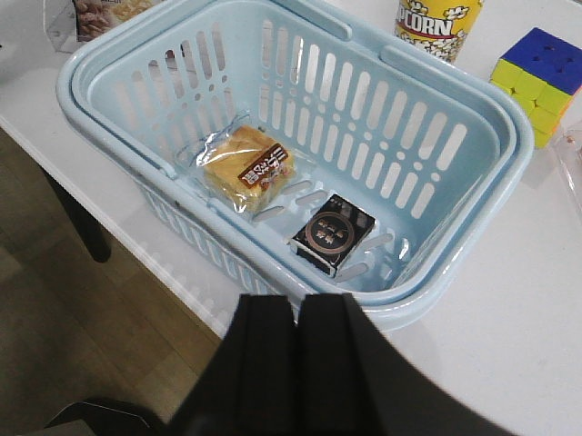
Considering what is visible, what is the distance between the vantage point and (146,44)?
382 millimetres

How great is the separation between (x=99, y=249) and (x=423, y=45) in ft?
3.28

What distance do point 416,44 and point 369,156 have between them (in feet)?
0.71

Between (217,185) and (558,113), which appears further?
(558,113)

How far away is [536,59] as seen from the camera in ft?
1.69

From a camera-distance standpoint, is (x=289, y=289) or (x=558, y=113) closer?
(x=289, y=289)

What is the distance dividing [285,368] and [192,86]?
404mm

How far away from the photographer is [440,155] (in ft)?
1.30

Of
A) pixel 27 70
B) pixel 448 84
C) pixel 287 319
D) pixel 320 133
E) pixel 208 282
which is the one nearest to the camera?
pixel 287 319

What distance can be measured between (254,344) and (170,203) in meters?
0.22

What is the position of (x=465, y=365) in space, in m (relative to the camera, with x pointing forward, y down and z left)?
(0.412, 0.144, -0.161)

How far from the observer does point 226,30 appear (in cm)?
43.7

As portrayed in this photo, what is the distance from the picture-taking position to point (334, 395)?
79 mm

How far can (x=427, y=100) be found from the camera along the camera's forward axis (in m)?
0.37

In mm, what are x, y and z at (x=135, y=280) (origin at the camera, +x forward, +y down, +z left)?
(1258, 204, 428)

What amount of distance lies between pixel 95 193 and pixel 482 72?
53.9 cm

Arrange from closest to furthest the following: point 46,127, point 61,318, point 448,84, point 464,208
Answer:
point 464,208 < point 448,84 < point 46,127 < point 61,318

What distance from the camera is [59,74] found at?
0.34 m

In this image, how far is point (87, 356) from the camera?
1144 millimetres

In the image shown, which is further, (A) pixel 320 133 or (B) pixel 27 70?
(B) pixel 27 70

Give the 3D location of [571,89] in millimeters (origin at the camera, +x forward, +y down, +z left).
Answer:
(489, -128, -307)

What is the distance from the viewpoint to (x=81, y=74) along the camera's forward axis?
33.9 centimetres

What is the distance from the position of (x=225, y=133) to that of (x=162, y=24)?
158 millimetres
